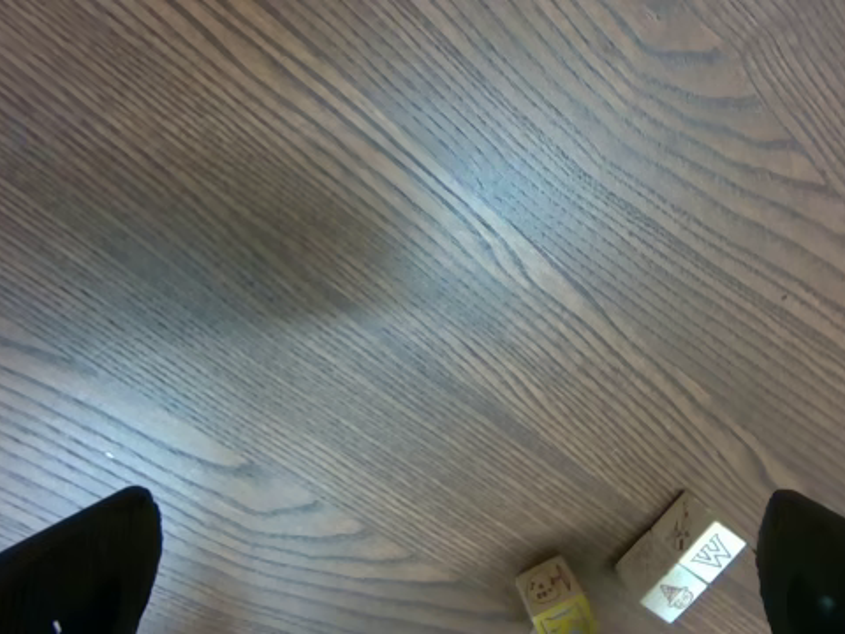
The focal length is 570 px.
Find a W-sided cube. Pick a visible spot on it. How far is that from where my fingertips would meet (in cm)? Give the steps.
Where the fingertips would meet: at (446, 521), depth ≈ 9.5 cm
W-sided cube: at (669, 566), depth ≈ 30.2 cm
Forward = object depth - fingertip depth = 30.2 - 9.5 = 20.7 cm
Right of the fingertips ≈ 11.7 cm
Down from the fingertips ≈ 9.8 cm
Total distance = √(forward² + right² + down²) = √(20.7² + 11.7² + 9.8²) = 25.7 cm
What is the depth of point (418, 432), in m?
0.281
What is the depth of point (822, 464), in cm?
34.2
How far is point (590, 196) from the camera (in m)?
0.263
